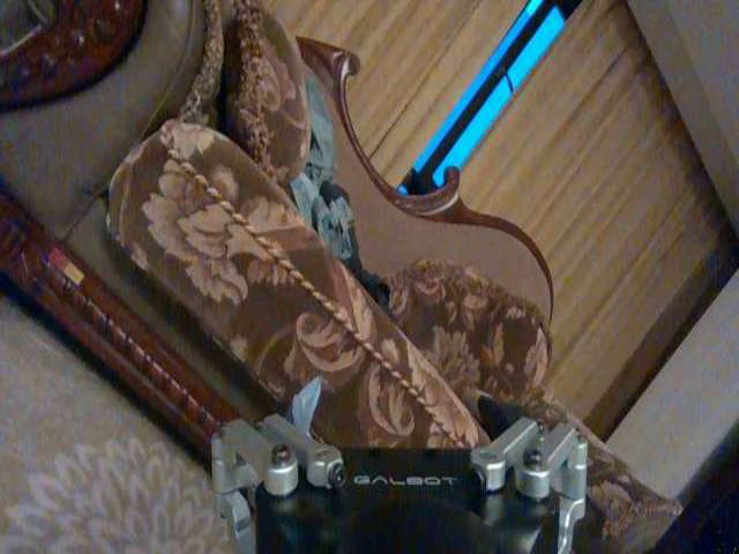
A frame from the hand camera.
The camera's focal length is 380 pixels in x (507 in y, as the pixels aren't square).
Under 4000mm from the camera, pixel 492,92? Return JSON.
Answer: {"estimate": true}
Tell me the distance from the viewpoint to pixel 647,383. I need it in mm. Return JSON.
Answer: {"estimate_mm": 2808}
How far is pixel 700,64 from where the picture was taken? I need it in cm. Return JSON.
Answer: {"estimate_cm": 218.6}
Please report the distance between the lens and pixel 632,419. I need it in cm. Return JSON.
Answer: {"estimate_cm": 255.4}
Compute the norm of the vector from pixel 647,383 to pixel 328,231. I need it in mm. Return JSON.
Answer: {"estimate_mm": 2799}
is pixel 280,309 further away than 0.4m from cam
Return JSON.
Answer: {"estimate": true}
